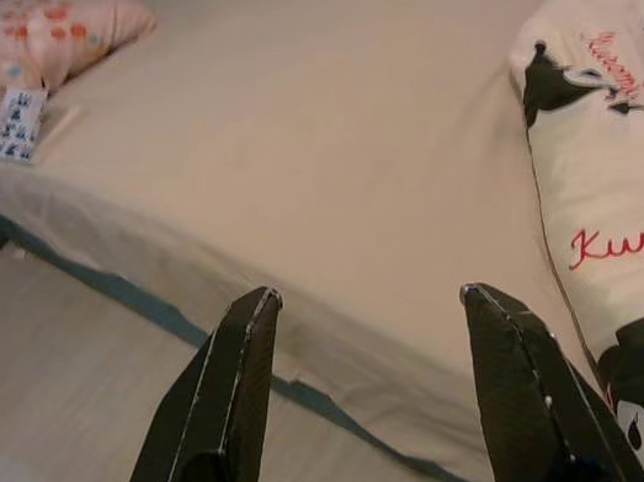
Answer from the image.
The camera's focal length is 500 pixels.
The surface at <75, 37> vs the surface at <424, 343>: is the first one nearer the camera?
=> no
Check the photo: how much farther is the surface at <323, 240> than the surface at <212, 444> (cm)?
=> 57.8
What's the depth to the surface at <592, 333> (cm)?
=> 46.7
please estimate depth for the surface at <615, 469>
Measure in cm.
=> 6.3
